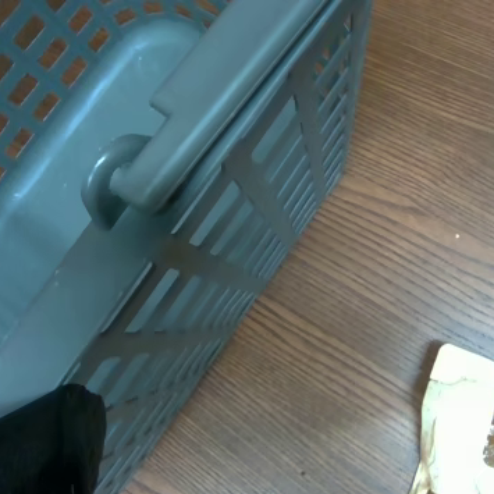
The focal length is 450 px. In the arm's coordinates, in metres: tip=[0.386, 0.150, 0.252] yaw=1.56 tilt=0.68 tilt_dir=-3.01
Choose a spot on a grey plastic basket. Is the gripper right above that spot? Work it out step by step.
Grey plastic basket: at (9, 167)
Going straight down, the gripper lands at: (347, 368)
Gap right in the image: about -0.278 m
Gap up in the image: about 0.157 m
Image right, in the arm's axes = (cos(yaw), sin(yaw)) = (cos(1.56), sin(1.56)) = (0.011, 1.000)
Image up, in the arm's axes = (-sin(yaw), cos(yaw)) = (-1.000, 0.011)
Move = gap right * image right + gap up * image up = -0.278 * (0.011, 1.000) + 0.157 * (-1.000, 0.011) = (-0.160, -0.276) m
Goal = tip + move = (0.386, 0.150) + (-0.160, -0.276) = (0.226, -0.126) m
Length of the move = sqrt((-0.160)^2 + (-0.276)^2) = 0.319 m
Lined up (within 0.02 m)? 0.319 >= 0.02, so no
